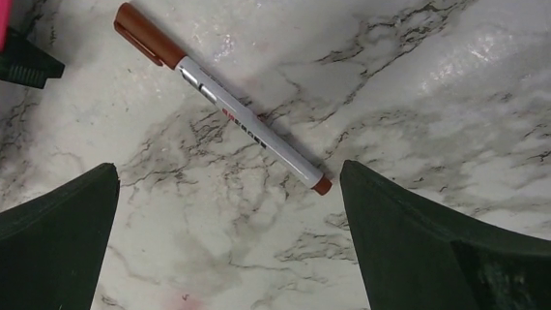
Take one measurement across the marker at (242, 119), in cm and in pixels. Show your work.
True span ≈ 14.2 cm
Endpoints: (118, 12), (327, 192)
Span in the image = √((327 − 118)² + (192 − 12)²) = 276 px
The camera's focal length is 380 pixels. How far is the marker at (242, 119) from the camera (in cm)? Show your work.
Depth = focal length × true span ÷ span in the image = 380 × 14.2 ÷ 276 = 19.6 cm
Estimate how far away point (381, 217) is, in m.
0.109
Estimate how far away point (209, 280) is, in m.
0.252
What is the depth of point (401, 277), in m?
0.096
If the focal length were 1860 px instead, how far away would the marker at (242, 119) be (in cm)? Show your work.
Depth = focal length × true span ÷ span in the image = 1860 × 14.2 ÷ 276 = 95.7 cm
